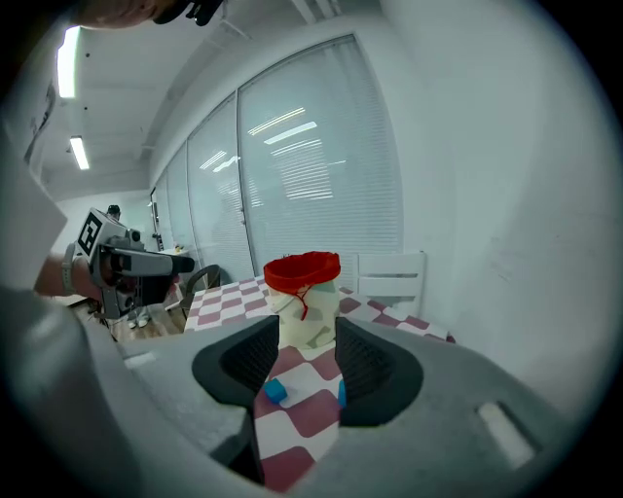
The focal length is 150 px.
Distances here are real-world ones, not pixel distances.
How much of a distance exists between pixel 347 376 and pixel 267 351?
58 millimetres

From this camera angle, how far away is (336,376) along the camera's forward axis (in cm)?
22.8

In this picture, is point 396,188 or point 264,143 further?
point 264,143

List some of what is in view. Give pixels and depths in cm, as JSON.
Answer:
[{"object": "container", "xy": [306, 298], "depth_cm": 27.6}]

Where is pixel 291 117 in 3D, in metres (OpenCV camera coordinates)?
(-0.114, -0.870, 0.798)

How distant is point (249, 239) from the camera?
118.2 cm

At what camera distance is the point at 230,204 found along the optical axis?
3.944 feet

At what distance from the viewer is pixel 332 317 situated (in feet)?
1.038

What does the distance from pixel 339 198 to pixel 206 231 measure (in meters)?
1.505

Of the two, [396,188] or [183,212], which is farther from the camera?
[183,212]

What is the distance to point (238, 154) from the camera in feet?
3.479

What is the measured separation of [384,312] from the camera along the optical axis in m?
0.394

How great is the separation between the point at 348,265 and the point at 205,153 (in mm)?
1834

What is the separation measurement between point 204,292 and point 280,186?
789 mm

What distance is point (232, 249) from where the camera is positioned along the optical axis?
1313mm

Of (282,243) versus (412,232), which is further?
(282,243)

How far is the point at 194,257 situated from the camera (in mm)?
1799

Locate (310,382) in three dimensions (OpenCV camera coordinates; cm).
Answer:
(0.3, 26.4, 22.2)
